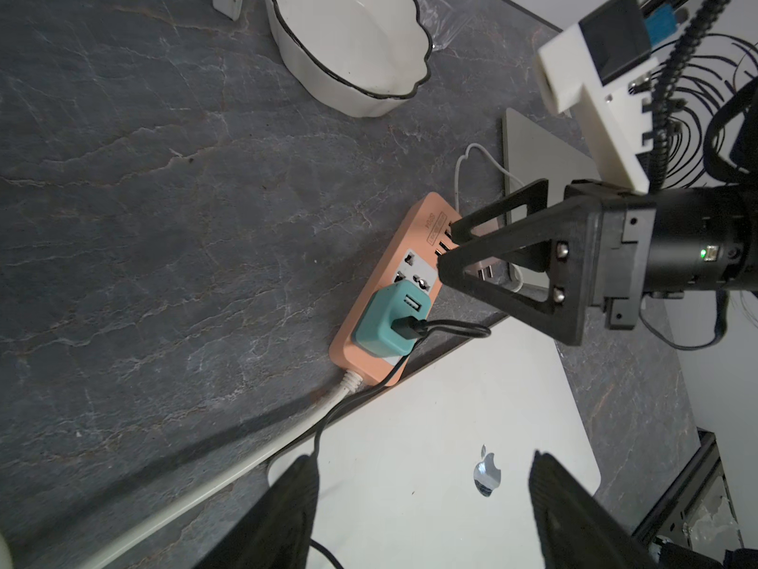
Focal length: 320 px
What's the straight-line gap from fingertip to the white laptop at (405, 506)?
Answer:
6.8 inches
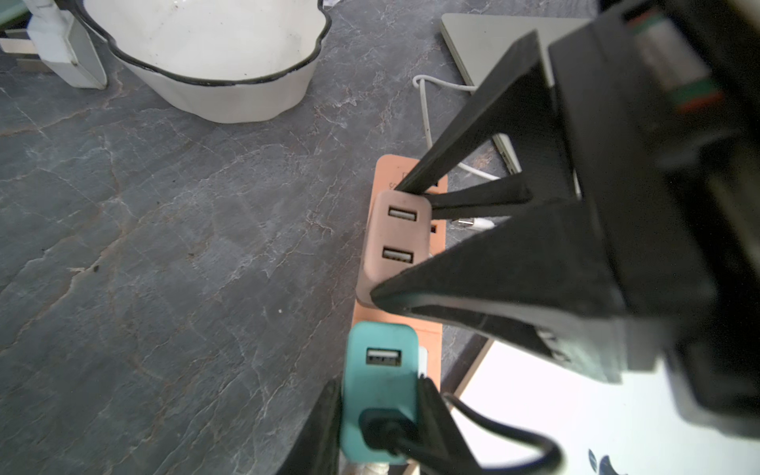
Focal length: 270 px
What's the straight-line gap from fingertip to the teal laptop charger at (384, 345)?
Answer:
0.6 inches
